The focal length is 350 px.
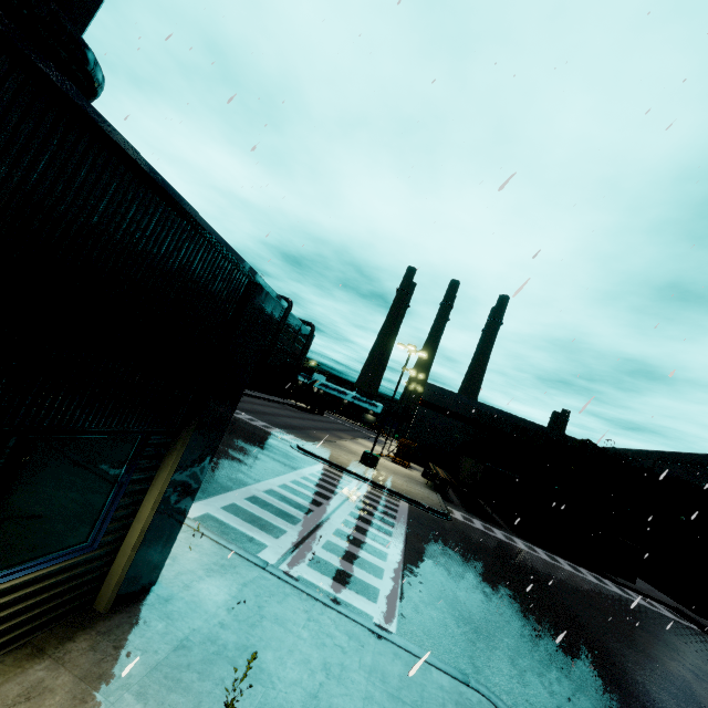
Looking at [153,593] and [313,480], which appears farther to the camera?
[313,480]

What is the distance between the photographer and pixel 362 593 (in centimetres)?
849

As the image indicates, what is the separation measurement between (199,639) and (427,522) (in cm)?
1559

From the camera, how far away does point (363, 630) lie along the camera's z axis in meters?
6.61

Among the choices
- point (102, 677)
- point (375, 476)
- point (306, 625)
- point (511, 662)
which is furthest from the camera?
point (375, 476)

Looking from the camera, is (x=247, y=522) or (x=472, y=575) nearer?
(x=247, y=522)

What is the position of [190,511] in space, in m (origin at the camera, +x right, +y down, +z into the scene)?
(-4.15, 4.01, 9.00)

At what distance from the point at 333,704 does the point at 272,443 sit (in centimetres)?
1842

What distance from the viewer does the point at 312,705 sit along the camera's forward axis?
458cm

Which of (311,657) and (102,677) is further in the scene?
(311,657)

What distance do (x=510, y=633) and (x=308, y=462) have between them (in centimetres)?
1329

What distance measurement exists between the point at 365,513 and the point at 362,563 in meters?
5.25

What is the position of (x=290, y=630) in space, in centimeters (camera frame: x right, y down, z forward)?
(-104, 453, 580)

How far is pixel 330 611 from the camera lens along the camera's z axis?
6.77 metres

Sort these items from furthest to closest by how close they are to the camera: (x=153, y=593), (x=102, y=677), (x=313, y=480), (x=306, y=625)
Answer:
(x=313, y=480) > (x=306, y=625) > (x=153, y=593) > (x=102, y=677)

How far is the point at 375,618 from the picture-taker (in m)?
7.66

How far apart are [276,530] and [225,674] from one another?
18.3ft

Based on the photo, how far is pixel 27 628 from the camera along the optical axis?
384 cm

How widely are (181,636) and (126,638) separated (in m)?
0.69

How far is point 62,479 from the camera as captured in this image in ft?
12.3

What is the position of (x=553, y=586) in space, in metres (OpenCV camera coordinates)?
(9.14, 10.66, 16.20)

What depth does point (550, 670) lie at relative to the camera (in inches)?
336

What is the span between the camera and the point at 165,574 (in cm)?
588
